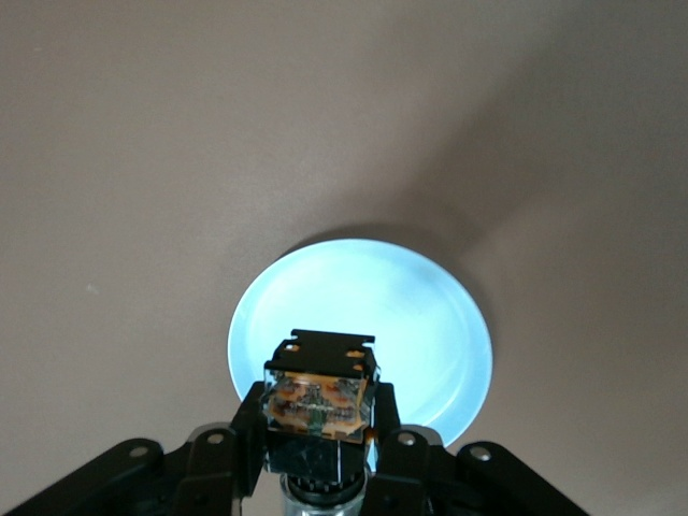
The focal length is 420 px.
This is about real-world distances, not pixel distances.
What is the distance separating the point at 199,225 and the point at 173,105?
0.262 ft

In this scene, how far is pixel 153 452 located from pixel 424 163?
216mm

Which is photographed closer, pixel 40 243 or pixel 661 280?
pixel 661 280

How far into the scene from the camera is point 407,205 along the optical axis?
27.4 centimetres

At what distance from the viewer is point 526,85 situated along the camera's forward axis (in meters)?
0.244

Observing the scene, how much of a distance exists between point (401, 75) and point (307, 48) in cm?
5.9

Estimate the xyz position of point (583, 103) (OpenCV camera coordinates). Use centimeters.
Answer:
(13.9, -9.4, 24.4)

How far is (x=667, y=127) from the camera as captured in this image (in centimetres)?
24.3

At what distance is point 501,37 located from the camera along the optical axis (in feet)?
0.780

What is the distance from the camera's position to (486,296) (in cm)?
28.7

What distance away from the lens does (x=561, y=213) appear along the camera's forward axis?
26.5 centimetres

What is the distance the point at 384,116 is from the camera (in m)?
0.258

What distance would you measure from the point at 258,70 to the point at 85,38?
0.373 feet

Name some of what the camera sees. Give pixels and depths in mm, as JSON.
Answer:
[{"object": "blue plate", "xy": [426, 312], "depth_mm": 289}, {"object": "orange switch", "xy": [318, 401], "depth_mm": 132}]

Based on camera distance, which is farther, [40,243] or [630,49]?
[40,243]

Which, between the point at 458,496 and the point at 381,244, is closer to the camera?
the point at 458,496

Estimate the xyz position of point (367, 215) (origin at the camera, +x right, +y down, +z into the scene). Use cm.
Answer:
(1.3, -3.1, 27.9)

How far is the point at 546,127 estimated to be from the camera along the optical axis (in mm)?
250
